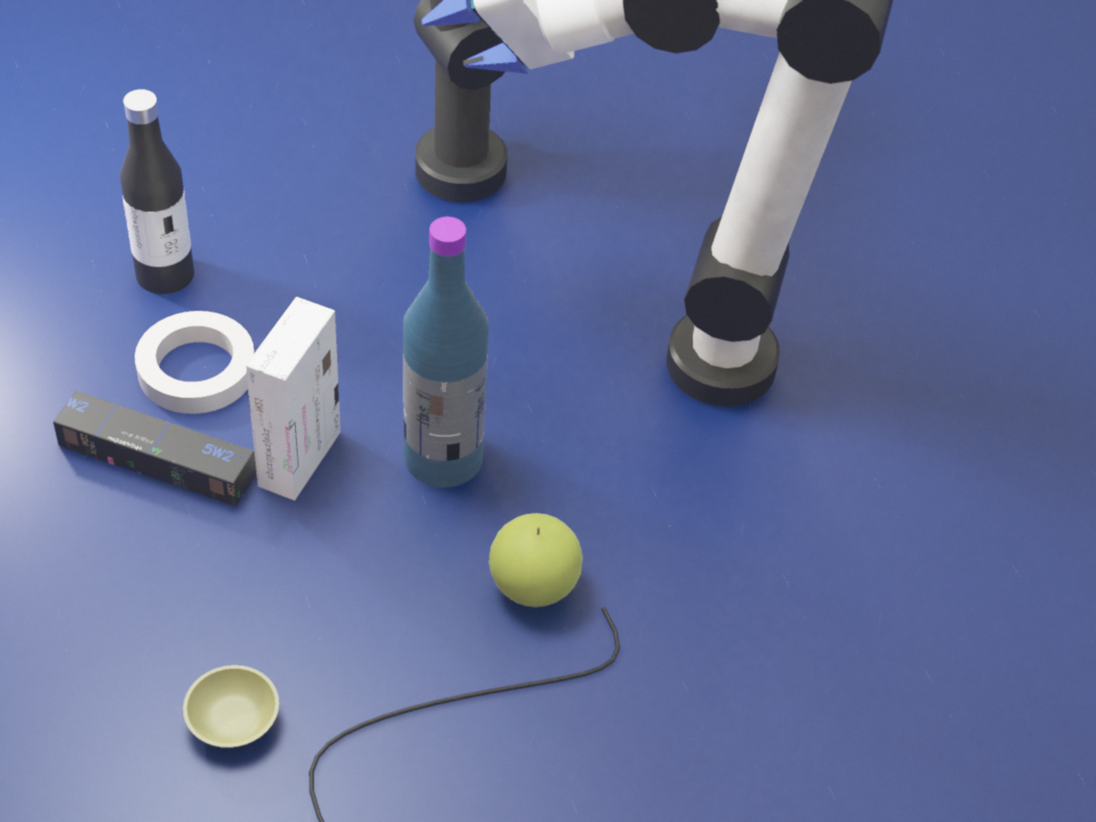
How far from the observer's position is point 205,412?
1.79m

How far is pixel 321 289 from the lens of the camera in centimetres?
190.4

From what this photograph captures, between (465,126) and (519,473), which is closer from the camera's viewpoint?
(519,473)

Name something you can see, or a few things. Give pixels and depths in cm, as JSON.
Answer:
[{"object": "box", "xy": [155, 447], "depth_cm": 170.9}]

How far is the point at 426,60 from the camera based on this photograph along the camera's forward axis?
2.16 m

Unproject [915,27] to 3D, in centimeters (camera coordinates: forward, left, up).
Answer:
(225.2, -45.1, 47.0)

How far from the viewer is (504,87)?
2134 mm

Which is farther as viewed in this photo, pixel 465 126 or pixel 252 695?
pixel 465 126

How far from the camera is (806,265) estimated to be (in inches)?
77.49

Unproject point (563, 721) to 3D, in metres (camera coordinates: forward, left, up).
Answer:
(1.583, -0.014, -0.268)

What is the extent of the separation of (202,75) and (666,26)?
2.445 ft

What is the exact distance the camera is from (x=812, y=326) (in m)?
1.91

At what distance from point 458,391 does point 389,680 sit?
26.3cm

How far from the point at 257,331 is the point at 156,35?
19.66 inches

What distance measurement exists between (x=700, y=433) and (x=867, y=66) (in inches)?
17.67

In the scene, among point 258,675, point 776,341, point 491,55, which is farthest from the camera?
point 776,341

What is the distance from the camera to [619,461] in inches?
69.91

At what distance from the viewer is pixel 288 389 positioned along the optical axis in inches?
63.32
